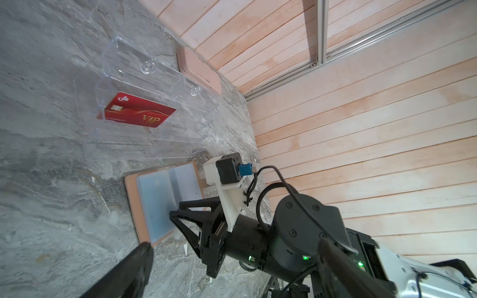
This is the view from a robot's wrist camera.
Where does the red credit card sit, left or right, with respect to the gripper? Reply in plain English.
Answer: To bring the tool in line with the red credit card, nudge it left.
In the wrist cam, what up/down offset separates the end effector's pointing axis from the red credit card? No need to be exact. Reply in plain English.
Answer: The vertical component of the red credit card's offset from the gripper axis, in the wrist image, is 39 millimeters up.
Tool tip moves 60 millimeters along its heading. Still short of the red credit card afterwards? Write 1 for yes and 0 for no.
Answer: 1
